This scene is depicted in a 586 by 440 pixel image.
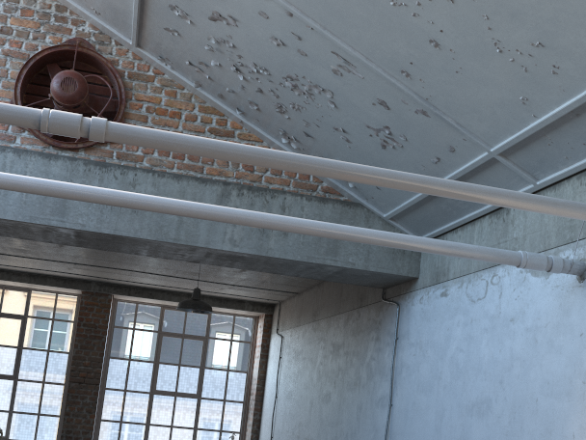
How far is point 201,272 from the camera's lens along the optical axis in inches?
524

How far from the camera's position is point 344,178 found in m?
3.84

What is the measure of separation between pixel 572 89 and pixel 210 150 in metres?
2.39

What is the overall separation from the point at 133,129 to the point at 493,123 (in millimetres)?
2978

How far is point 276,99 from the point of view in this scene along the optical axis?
7.57 m

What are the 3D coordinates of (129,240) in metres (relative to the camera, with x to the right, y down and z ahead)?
(-1.56, 0.20, 8.26)

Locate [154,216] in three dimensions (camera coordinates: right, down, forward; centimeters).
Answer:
(-129, -3, 812)

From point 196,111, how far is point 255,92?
103cm

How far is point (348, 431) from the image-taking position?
1019cm

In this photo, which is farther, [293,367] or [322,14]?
[293,367]

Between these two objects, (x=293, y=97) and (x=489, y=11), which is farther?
(x=293, y=97)

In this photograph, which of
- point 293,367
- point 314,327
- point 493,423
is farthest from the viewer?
point 293,367

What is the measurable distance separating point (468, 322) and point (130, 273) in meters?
8.33

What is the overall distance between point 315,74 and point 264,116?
1.43m

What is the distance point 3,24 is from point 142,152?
1731 mm

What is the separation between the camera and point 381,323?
31.4ft

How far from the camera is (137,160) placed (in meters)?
8.29

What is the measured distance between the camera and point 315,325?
12.8 m

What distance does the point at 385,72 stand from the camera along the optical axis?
6047mm

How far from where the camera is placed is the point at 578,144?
5.43m

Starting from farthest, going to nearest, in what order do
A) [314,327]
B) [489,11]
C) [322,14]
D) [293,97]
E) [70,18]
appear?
[314,327]
[70,18]
[293,97]
[322,14]
[489,11]

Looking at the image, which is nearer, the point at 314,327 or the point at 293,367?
the point at 314,327

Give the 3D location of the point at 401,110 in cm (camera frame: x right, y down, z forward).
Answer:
(81, -81, 641)
